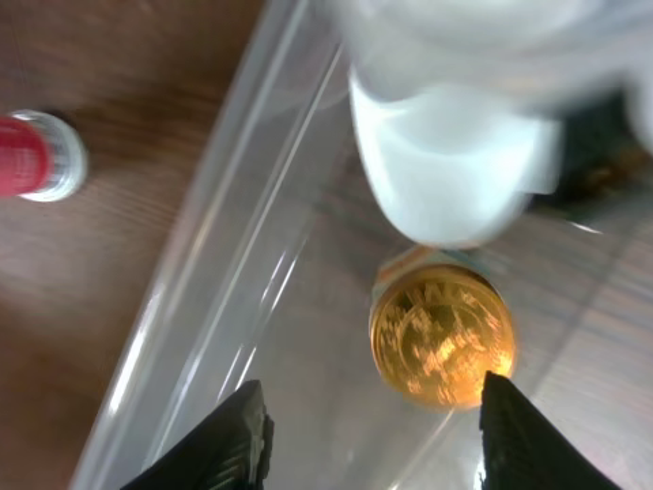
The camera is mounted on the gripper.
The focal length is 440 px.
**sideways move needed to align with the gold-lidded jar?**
23 mm right

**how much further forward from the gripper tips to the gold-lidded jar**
27 mm

